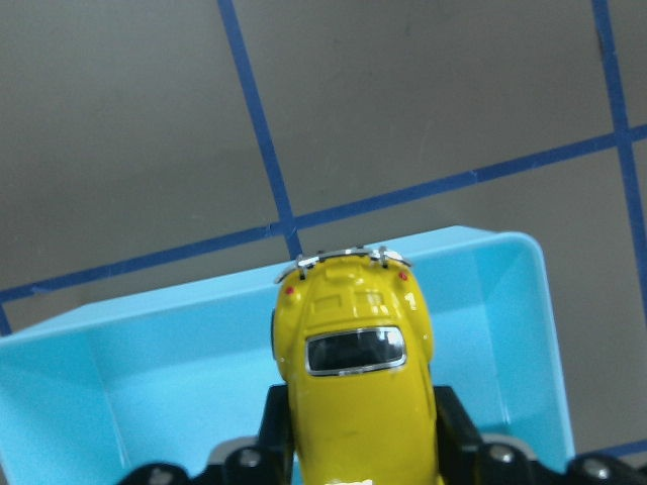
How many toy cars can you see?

There is one toy car.

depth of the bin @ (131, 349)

Close to 14.3 inches.

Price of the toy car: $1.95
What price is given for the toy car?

The price given for the toy car is $1.95.

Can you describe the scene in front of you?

A yellow toy car with silver trim is held between the black fingers of your gripper. Beneath it is a light blue open container. The container rests on a grey surface marked with crossing lines of blue tape.

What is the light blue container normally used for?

Holding or storing things

